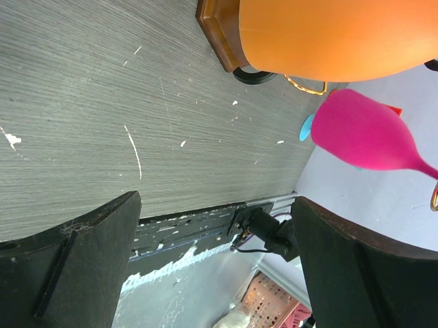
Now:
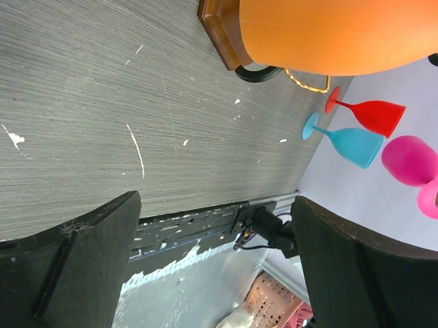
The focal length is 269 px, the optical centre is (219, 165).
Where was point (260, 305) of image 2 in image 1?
[256, 305]
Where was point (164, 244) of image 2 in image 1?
[161, 245]
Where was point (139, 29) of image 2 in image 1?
[138, 30]
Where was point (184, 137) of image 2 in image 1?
[182, 138]
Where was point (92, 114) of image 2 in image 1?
[89, 115]
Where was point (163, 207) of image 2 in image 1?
[160, 208]
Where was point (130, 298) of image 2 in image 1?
[126, 299]
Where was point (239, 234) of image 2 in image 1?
[236, 235]
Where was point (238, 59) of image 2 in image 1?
[236, 61]
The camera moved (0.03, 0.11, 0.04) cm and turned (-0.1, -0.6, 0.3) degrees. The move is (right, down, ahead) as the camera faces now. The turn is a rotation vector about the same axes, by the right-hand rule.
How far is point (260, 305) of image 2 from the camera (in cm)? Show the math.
In image 1: (256, 305)
Lens distortion: small
Without the rotation = (256, 305) rotated by (0.1, 0.6, -0.3) degrees = (260, 304)
Shift in y = 304 - 305 = -1 px, too small to triangulate
Depth by eye ≈ 98.0 cm
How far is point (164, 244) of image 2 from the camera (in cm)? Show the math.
In image 1: (161, 245)
Lens distortion: small
Without the rotation = (161, 245) rotated by (0.1, 0.6, -0.3) degrees = (164, 245)
Shift in y = 245 - 244 = 1 px, too small to triangulate
Depth by eye ≈ 43.4 cm
